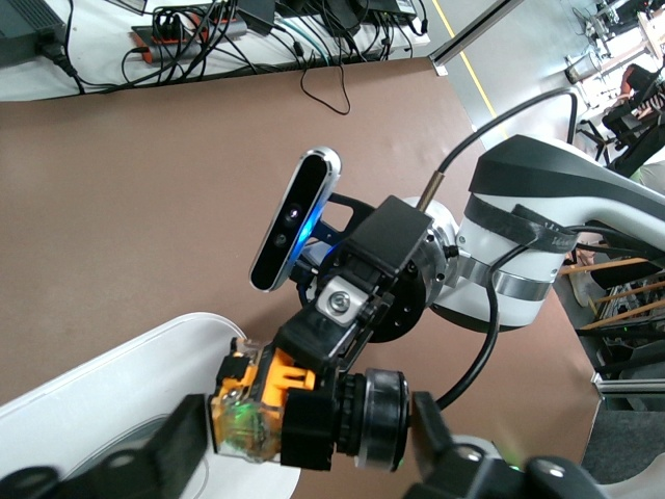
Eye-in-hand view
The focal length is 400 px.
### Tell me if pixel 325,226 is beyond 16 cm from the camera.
Yes.

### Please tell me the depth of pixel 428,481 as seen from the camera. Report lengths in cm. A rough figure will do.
10

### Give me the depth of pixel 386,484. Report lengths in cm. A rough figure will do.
70

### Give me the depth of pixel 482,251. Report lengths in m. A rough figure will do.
0.35

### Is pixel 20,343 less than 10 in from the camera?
No.

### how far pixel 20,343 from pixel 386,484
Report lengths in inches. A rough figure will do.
24

